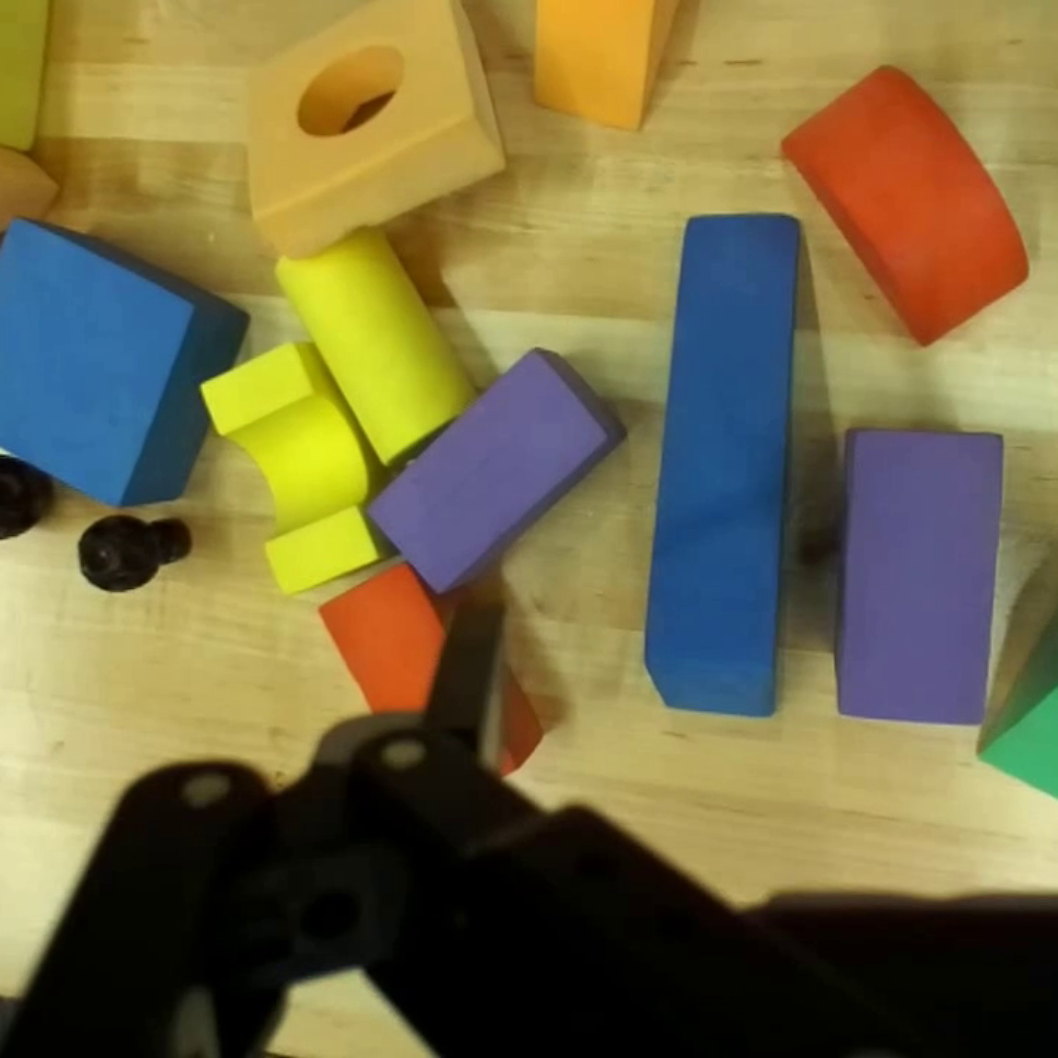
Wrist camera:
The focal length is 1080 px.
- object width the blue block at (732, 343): 1.4 inches
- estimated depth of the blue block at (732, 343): 13.0 inches
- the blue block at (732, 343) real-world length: 6.2 inches
